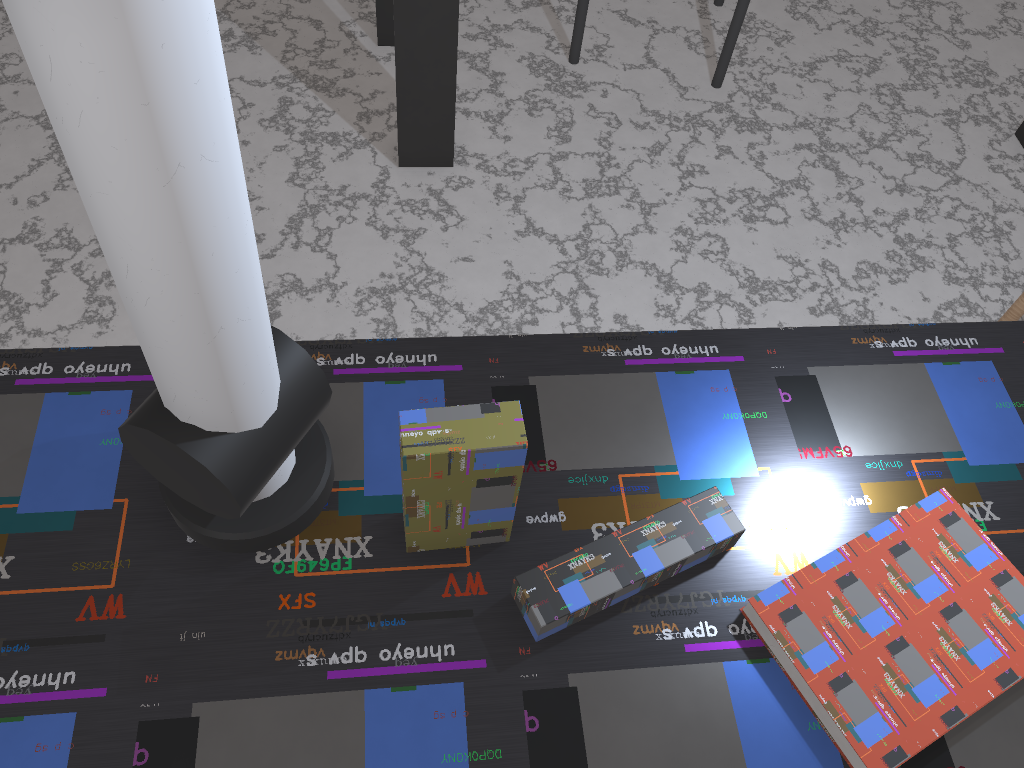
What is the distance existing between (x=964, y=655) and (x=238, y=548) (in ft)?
1.971

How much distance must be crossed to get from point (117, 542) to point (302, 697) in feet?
0.684

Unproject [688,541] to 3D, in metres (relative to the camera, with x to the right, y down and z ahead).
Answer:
(0.148, 0.132, 0.724)

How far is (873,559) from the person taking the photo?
2.441 ft

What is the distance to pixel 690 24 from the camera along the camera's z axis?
2.410 metres

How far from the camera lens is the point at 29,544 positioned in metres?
0.714

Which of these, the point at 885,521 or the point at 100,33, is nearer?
the point at 100,33

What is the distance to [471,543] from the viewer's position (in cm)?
74.2

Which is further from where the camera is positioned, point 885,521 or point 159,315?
point 885,521

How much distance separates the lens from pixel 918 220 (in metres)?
2.037

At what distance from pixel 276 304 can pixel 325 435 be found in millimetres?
1050

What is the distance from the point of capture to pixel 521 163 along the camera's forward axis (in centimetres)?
203.3

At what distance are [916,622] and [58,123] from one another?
70.6 centimetres

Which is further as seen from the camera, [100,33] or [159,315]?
[159,315]

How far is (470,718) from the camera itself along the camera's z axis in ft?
2.184

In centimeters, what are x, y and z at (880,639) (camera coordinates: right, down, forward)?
(30.1, 20.9, 70.4)

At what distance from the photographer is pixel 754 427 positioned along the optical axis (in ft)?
2.754
